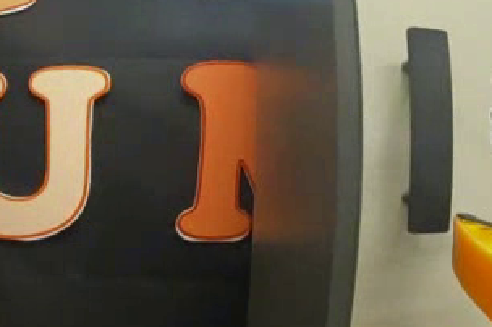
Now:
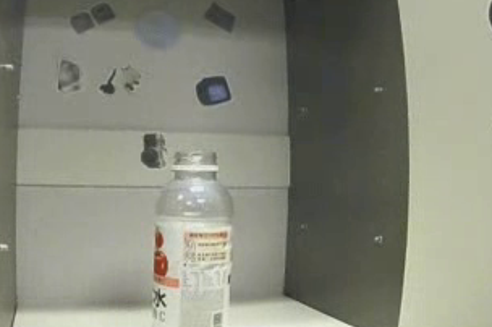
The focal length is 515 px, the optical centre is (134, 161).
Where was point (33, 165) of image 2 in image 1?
hidden
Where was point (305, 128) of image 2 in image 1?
out of view
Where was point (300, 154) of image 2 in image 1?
out of view
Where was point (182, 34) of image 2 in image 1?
hidden
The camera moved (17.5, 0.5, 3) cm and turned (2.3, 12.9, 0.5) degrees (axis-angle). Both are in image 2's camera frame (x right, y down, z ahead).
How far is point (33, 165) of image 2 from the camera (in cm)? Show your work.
Match in image 1: hidden, so can't triangulate
Depth by eye ≈ 62.5 cm
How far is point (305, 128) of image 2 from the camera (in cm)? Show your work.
Match in image 1: out of view, so can't triangulate
Depth by eye ≈ 63.8 cm
